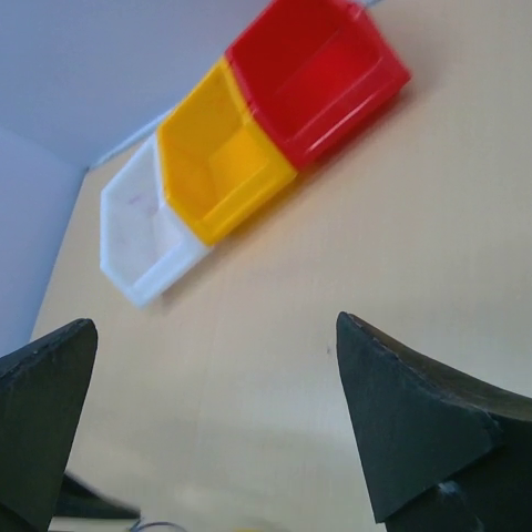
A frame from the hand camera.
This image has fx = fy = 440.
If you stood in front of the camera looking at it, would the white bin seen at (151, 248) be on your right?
Yes.
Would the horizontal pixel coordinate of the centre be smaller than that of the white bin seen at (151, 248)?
No.
